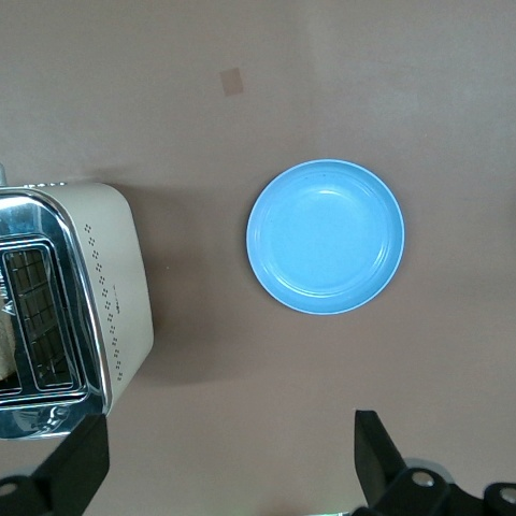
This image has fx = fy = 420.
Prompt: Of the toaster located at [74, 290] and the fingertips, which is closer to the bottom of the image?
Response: the fingertips

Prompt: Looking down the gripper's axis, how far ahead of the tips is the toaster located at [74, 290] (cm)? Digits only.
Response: 22.1

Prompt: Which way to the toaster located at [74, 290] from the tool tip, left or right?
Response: left

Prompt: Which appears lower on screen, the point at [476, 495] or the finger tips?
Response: the point at [476, 495]

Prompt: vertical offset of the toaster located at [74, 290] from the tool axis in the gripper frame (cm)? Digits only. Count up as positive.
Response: 1.7

